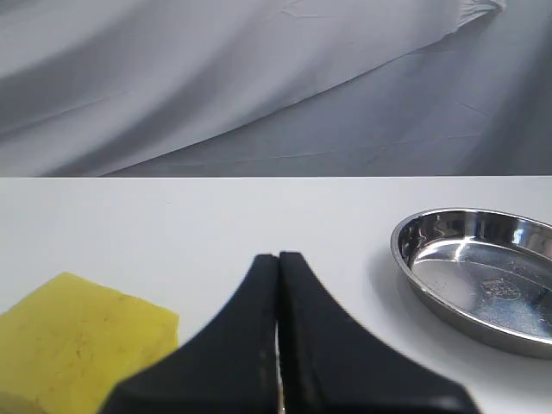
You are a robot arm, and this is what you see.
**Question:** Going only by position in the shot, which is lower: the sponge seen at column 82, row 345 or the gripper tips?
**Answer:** The sponge seen at column 82, row 345 is lower in the shot.

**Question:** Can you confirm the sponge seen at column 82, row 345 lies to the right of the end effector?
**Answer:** no

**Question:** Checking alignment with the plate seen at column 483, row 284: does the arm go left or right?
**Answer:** Confirmed: right.

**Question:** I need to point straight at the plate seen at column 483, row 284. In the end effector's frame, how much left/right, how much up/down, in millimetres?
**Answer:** Shift 210 millimetres right and 172 millimetres down.

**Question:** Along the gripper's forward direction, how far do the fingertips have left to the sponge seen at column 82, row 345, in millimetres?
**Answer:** 127 millimetres.

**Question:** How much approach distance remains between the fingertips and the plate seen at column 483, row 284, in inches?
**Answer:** 10.7 inches more.

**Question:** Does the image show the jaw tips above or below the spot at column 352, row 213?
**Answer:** In the image, the jaw tips are below the spot at column 352, row 213.

